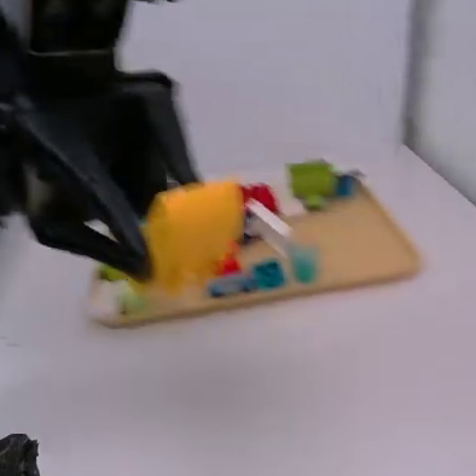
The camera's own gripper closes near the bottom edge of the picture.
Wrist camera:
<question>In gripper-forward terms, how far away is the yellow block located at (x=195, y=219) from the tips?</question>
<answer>Around 3.4 in to go.</answer>
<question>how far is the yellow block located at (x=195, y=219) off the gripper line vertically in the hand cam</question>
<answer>Estimate: 0.8 in up.</answer>
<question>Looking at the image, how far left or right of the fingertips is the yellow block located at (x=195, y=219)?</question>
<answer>1.0 in to the left to line up with the yellow block located at (x=195, y=219).</answer>
